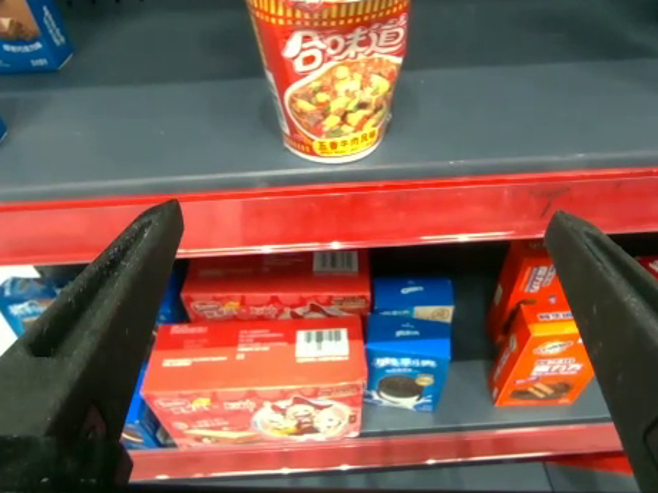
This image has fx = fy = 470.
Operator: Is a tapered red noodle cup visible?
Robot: Yes.
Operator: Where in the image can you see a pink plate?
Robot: Not in this picture.
